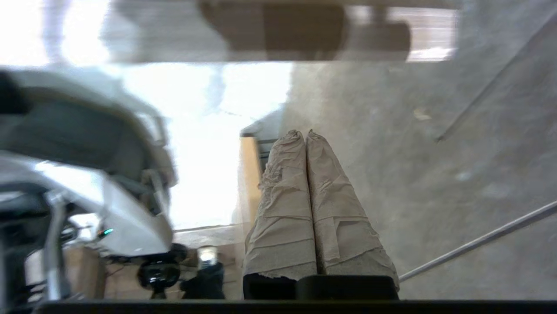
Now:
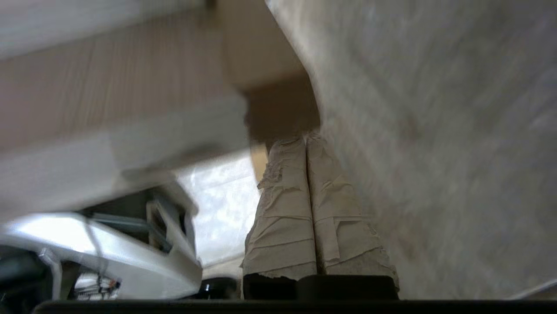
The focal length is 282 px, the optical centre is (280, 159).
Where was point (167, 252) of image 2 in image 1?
[154, 214]
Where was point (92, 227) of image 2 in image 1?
[110, 184]
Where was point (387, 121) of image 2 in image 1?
[362, 168]
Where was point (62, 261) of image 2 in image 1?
[68, 205]
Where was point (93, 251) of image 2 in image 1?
[102, 203]
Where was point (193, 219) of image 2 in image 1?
[169, 188]
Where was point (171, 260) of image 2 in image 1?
[155, 221]
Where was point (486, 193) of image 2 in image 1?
[400, 222]
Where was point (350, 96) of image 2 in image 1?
[341, 142]
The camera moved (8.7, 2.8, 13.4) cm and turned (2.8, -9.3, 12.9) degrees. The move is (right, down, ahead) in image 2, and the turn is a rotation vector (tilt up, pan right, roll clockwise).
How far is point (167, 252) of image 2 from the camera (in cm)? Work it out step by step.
Match in image 1: (154, 214)
Lens distortion: small
With the camera's turn undone = (154, 214) rotated by (-2.8, 9.3, -12.9) degrees = (220, 246)
Parallax in x = 220 − 167 = 53 px
Pixels from centre = 220 − 280 = -60 px
Depth = (focal length × move right − pixels from centre × move ahead) / parallax = (282 × 8.7 − (-60) × 13.4) / 53 = (2453.4 − (-804)) / 53 = 3257.4 / 53 = 61.5 cm
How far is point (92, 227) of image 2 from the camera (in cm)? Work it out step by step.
Match in image 1: (110, 184)
Lens distortion: small
With the camera's turn undone = (110, 184) rotated by (-2.8, 9.3, -12.9) degrees = (176, 225)
Parallax in x = 176 − 92 = 84 px
Pixels from centre = 176 − 280 = -104 px
Depth = (focal length × move right − pixels from centre × move ahead) / parallax = (282 × 8.7 − (-104) × 13.4) / 84 = (2453.4 − (-1393.6)) / 84 = 3847 / 84 = 45.8 cm
